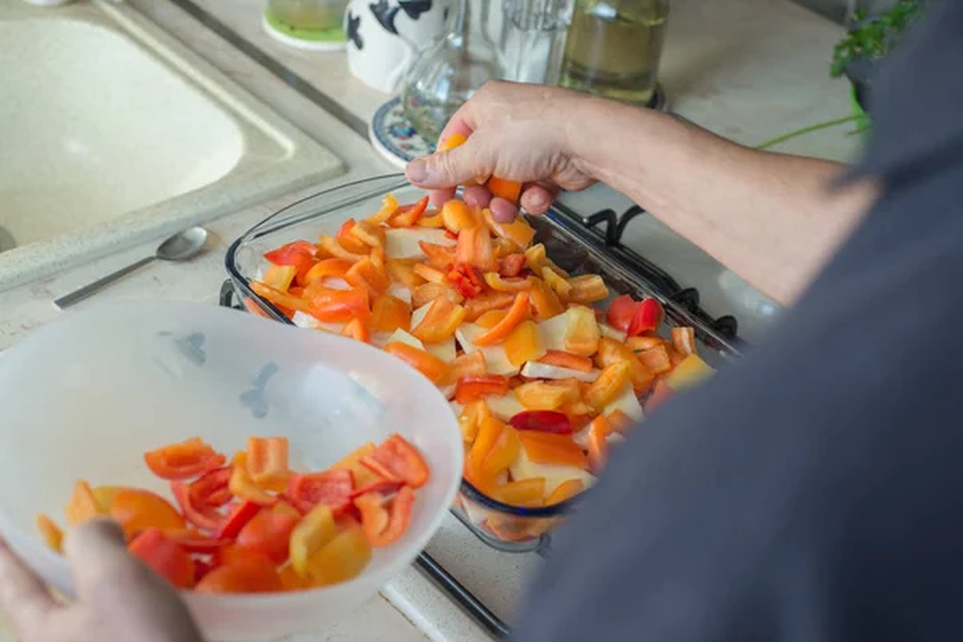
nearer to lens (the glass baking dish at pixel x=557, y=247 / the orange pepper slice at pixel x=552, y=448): the orange pepper slice
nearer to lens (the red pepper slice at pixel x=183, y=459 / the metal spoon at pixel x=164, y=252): the red pepper slice
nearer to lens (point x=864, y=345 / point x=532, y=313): point x=864, y=345
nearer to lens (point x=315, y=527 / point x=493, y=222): point x=315, y=527
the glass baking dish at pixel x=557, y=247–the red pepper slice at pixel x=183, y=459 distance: 0.371 m
